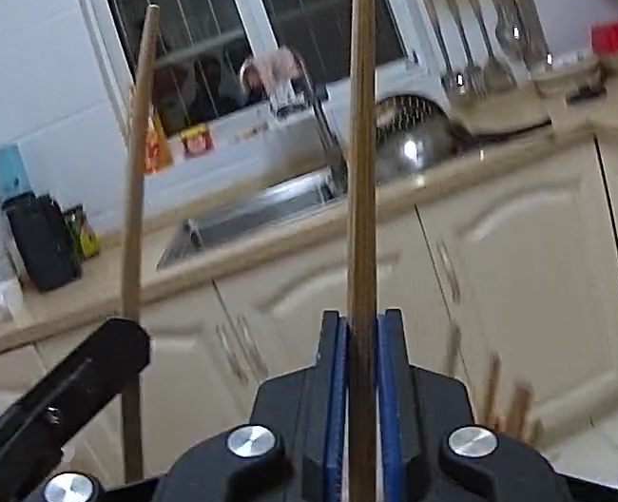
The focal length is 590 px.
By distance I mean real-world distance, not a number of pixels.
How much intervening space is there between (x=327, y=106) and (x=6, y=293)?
1018 mm

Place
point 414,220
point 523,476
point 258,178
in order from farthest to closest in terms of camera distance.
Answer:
1. point 258,178
2. point 414,220
3. point 523,476

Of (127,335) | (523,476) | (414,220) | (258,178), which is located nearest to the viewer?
(523,476)

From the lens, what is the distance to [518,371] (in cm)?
128.4

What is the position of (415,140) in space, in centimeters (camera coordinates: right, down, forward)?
(23.8, -24.9, 129.4)

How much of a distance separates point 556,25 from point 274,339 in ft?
4.25

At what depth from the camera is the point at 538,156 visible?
45.39 inches

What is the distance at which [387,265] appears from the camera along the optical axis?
1179 mm

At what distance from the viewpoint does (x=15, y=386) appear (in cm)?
117.4

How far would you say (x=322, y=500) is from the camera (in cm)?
7.5

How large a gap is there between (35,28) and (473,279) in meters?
1.38

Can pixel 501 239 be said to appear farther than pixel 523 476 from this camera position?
Yes

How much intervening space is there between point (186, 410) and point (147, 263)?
0.34m

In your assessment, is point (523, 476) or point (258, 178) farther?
point (258, 178)

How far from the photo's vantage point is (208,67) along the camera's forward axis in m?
1.69

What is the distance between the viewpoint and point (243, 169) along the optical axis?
169.4cm

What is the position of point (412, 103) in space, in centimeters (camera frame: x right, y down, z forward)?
(25.8, -37.1, 143.2)

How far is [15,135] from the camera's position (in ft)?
5.09

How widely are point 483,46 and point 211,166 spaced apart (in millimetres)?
888

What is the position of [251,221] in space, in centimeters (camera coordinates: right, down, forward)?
(-13.6, -7.0, 138.5)

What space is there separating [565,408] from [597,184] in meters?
0.57

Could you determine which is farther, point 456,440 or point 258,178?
point 258,178

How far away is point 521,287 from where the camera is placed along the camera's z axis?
1.23 metres
